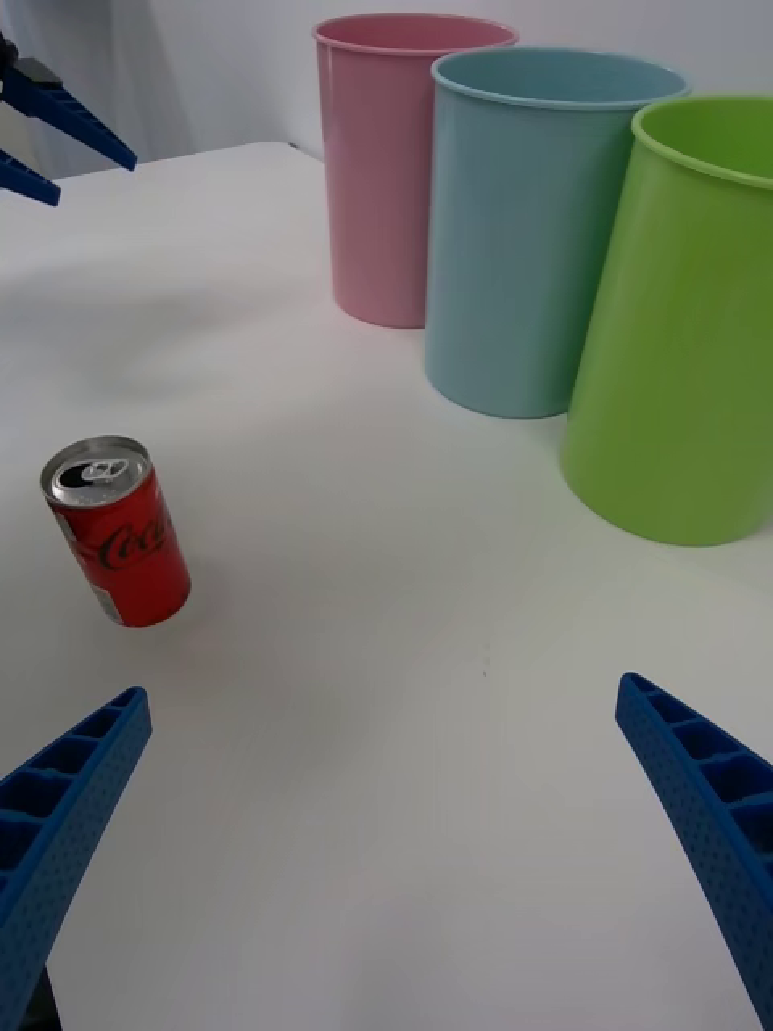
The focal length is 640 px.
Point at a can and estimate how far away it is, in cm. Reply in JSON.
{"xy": [111, 506], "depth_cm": 29.5}
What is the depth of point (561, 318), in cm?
44.1
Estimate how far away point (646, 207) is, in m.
0.313
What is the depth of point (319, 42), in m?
0.474
